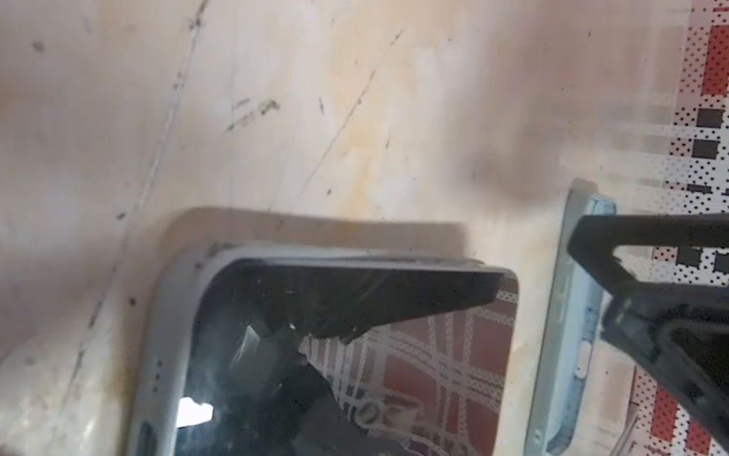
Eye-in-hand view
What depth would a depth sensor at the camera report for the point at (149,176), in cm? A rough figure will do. 10 cm.
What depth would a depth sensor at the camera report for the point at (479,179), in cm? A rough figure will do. 22 cm.
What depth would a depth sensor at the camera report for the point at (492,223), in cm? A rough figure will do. 24 cm.
